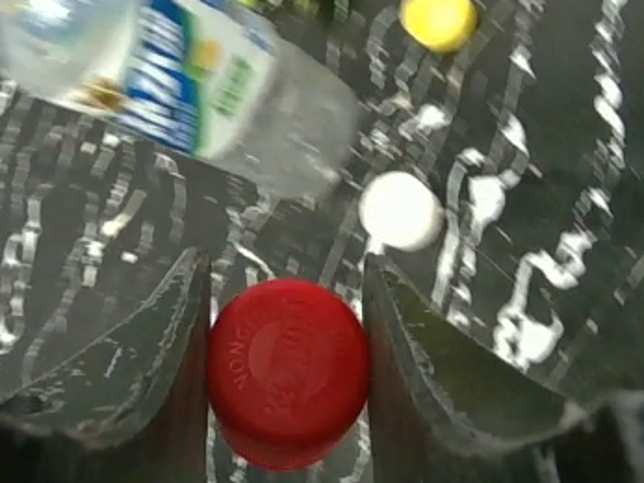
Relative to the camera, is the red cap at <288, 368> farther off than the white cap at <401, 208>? No
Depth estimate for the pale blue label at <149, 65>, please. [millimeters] Estimated at 242 millimeters.
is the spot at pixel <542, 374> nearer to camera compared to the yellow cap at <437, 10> Yes
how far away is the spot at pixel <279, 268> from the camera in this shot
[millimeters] Roughly 358 millimeters from the viewpoint.
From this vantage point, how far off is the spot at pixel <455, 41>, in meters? Estimated at 0.332 meters.
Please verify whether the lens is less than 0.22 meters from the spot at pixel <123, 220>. No
